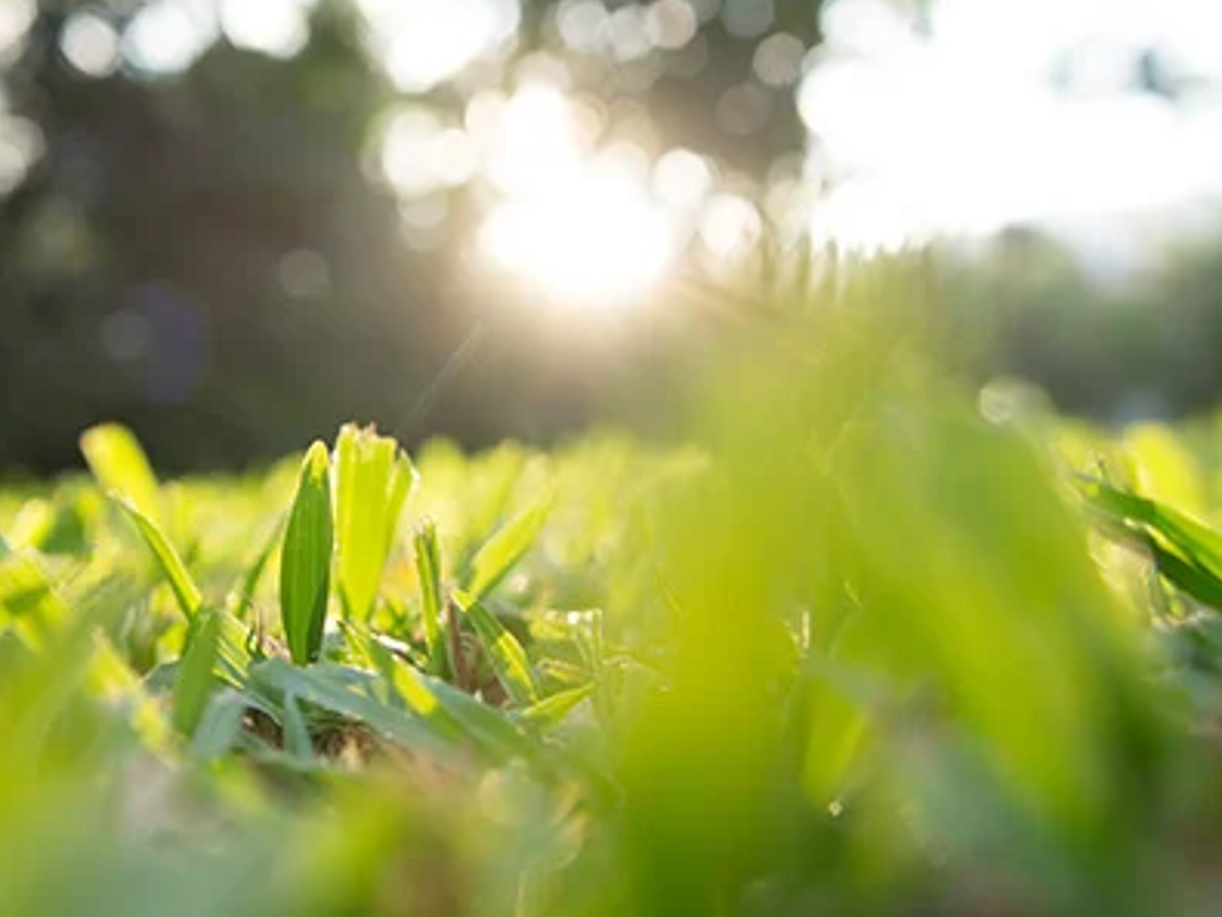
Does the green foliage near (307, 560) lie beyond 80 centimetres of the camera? No.
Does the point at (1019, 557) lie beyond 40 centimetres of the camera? No.
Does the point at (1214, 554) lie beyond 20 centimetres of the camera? Yes.
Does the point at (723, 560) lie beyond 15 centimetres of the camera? Yes.
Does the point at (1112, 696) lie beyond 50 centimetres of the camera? No.
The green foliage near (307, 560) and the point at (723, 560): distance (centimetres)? 6.8 centimetres.
